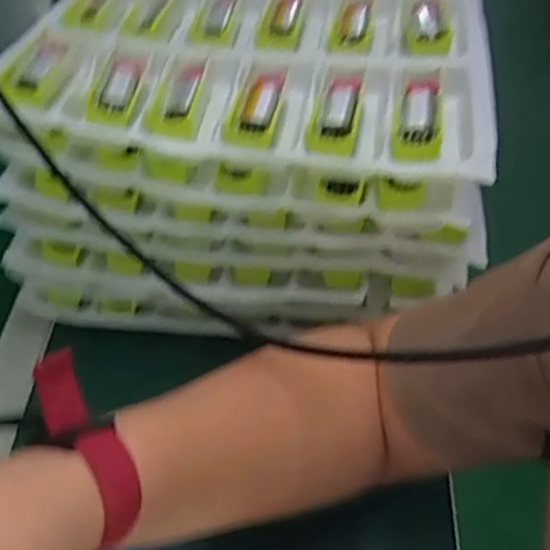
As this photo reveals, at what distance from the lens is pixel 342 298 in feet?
1.595

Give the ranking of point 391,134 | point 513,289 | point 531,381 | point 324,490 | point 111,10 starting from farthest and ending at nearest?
point 111,10 → point 391,134 → point 324,490 → point 513,289 → point 531,381

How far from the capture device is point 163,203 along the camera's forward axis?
463 mm

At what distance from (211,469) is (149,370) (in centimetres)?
32.5

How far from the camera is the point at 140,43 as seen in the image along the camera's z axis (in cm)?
50.4

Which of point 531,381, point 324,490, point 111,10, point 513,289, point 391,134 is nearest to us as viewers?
point 531,381

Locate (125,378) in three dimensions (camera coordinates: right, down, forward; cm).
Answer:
(-13.2, 9.1, 62.4)

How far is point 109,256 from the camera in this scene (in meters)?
0.500

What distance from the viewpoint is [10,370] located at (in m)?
0.525

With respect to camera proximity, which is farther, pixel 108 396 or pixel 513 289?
pixel 108 396

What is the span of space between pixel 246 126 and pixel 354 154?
0.067 metres

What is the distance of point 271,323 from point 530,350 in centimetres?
25.4

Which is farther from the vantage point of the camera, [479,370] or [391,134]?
[391,134]

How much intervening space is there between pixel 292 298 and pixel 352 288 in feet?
0.136

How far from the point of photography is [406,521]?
1.392ft

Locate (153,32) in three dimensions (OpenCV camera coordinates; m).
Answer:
(-0.089, -0.176, 0.525)

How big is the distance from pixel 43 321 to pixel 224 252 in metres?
0.165

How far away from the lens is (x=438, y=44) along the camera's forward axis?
0.501m

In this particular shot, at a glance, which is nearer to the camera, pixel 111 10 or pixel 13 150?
pixel 13 150

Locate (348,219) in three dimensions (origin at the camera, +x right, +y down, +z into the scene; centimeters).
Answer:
(4.4, -3.3, 43.6)

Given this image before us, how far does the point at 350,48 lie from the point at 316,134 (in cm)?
10.7

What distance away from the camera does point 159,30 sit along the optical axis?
534mm

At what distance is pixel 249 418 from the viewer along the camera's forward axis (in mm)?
329
